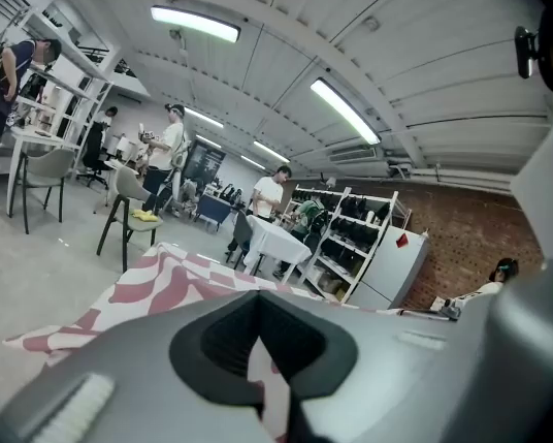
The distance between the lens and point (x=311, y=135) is 3.33 metres.
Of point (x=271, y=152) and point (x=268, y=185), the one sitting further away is point (x=271, y=152).
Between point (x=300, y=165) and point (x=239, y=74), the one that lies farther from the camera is point (x=300, y=165).
